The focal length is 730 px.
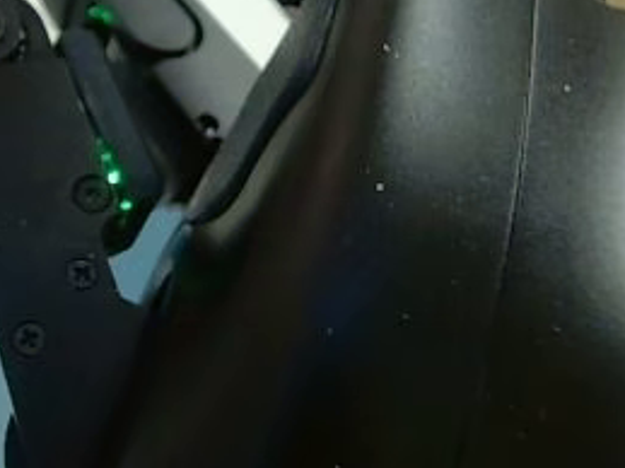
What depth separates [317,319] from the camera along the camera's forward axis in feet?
0.17

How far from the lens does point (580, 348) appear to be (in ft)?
0.19

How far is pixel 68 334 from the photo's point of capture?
0.214 feet

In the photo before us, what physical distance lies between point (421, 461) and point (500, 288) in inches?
0.53

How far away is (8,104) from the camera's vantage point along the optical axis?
0.07 m

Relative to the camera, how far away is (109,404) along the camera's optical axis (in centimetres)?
6.4

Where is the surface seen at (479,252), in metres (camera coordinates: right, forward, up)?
(0.012, 0.058, -0.001)

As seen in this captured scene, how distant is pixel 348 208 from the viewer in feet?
0.18

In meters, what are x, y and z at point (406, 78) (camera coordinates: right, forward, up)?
(0.008, 0.060, 0.012)

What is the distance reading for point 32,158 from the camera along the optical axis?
69mm

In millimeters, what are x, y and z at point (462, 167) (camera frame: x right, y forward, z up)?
(11, 59, 5)

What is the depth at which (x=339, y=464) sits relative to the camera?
0.170 feet

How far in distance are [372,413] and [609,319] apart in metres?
0.02

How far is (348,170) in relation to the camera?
0.06 meters
